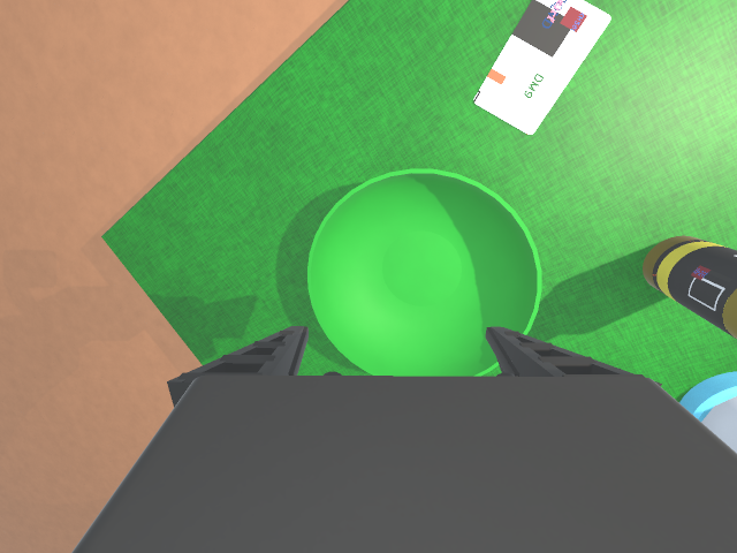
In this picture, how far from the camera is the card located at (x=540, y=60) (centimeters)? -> 25.1 centimeters.
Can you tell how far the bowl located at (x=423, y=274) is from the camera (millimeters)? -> 319 millimeters.
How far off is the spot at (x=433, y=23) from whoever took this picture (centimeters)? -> 25.9 centimeters.
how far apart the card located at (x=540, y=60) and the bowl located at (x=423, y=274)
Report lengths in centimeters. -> 18.7 centimeters.
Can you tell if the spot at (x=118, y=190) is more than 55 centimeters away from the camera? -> Yep.
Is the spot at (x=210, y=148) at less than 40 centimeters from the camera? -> Yep.
